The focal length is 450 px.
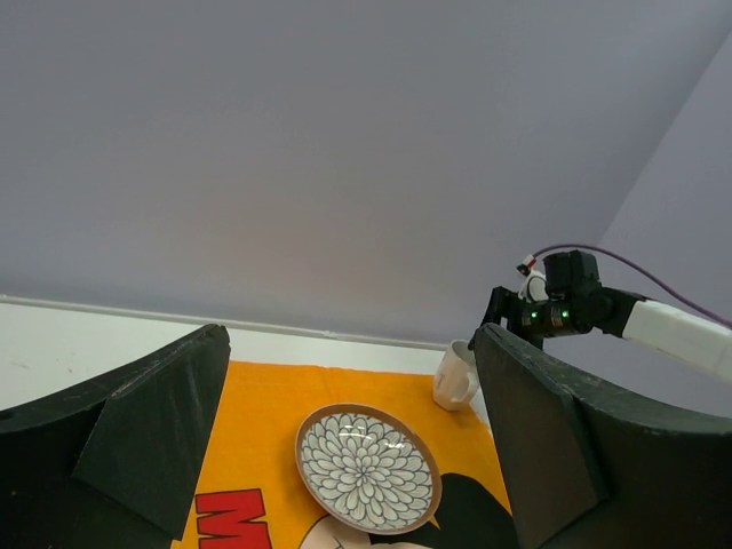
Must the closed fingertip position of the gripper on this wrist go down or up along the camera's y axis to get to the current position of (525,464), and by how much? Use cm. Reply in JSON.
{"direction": "down", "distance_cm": 2.7}

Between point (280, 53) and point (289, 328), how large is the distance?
0.476m

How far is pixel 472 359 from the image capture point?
78.1cm

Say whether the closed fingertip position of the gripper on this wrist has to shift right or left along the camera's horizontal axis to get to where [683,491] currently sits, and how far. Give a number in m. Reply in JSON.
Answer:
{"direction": "right", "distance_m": 0.045}

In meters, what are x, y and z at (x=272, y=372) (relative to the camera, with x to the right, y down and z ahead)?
(-0.156, 0.148, 0.724)

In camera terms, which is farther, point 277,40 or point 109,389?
point 277,40

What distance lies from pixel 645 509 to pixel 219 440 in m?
0.584

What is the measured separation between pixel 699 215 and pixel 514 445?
93.8cm

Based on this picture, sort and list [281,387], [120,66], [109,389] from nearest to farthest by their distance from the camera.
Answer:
[109,389]
[120,66]
[281,387]

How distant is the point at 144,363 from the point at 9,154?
66.6 cm

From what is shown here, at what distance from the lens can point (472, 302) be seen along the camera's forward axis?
3.262 ft

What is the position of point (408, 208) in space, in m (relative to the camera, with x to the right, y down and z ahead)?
(0.072, -0.131, 0.813)

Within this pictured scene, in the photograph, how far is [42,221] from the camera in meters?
0.640

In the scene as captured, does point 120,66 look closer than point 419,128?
Yes

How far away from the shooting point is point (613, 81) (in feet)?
2.617

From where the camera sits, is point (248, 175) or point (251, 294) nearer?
point (248, 175)

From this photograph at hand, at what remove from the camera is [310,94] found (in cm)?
65.7

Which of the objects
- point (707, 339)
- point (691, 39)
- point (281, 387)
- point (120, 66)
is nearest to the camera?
point (707, 339)

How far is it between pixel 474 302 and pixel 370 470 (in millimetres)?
497

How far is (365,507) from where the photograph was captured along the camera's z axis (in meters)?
0.557

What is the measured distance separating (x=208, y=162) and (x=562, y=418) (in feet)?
2.212

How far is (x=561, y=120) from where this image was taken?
2.656 ft

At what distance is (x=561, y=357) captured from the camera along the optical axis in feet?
3.508

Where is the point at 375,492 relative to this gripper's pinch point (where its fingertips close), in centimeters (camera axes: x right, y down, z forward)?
(1.4, 26.0, 43.2)

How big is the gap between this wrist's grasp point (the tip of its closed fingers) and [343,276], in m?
0.702

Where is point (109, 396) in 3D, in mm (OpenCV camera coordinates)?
(-50, 22, 85)

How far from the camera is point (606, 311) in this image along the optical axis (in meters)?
0.576
